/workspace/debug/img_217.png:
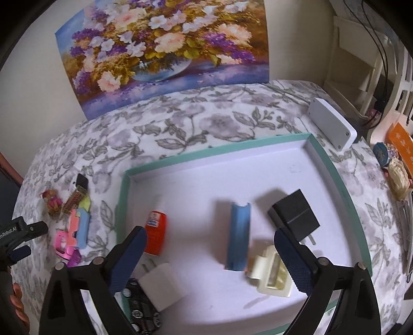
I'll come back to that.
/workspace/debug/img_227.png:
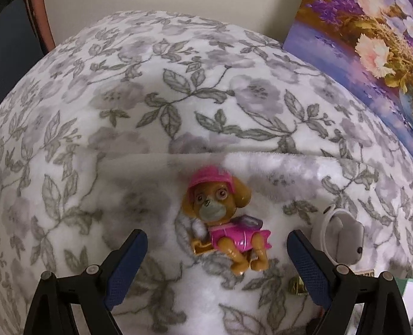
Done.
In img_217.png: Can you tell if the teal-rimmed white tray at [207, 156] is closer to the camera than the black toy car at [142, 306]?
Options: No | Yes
No
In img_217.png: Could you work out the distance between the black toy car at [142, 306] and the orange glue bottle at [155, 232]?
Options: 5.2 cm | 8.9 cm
8.9 cm
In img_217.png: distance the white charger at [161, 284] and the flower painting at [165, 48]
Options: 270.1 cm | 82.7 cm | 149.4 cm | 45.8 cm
45.8 cm
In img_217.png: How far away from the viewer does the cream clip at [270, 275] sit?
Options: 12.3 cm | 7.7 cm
12.3 cm
